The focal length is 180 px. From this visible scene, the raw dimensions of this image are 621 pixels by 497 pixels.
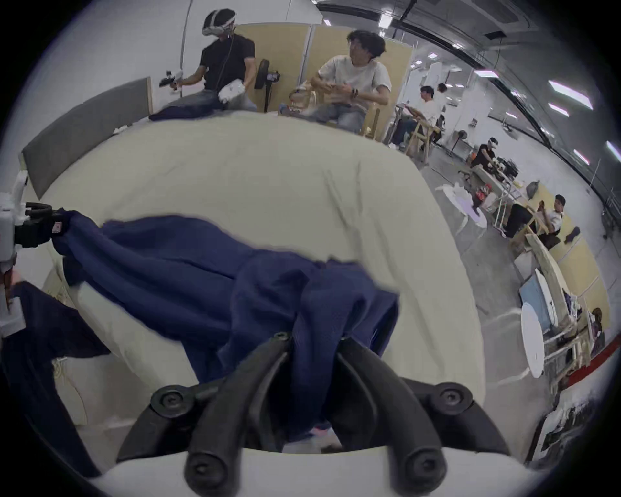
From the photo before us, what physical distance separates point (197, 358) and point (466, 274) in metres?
0.524

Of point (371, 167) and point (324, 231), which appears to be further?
point (371, 167)

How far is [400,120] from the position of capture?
2.253 meters

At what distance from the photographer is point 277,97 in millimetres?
1492

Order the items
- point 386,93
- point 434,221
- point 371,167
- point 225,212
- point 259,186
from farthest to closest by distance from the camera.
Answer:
point 386,93 → point 371,167 → point 434,221 → point 259,186 → point 225,212

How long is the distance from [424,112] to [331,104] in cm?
202.1

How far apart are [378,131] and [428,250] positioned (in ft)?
4.846

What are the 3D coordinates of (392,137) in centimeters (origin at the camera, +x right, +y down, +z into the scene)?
(137.1, -186.3, 251.0)

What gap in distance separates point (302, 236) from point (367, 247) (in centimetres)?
11.4

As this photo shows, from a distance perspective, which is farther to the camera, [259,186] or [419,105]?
[419,105]

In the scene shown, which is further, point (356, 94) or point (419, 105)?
point (419, 105)

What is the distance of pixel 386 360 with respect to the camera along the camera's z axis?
19.2 cm

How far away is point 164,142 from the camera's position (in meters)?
0.489

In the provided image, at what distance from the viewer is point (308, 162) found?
0.485 metres

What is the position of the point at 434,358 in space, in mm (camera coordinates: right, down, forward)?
(181, 161, 198)

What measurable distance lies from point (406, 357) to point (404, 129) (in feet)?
10.868

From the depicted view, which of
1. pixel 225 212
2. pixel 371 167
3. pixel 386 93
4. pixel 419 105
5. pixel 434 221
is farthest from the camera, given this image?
pixel 419 105

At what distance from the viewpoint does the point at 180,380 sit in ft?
0.434

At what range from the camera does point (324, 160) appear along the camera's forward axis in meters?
0.514

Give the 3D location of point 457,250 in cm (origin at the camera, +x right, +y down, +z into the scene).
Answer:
(38.4, 0.4, 38.2)

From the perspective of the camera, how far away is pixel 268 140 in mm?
557

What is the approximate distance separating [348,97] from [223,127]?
997 millimetres

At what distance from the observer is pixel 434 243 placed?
372 mm
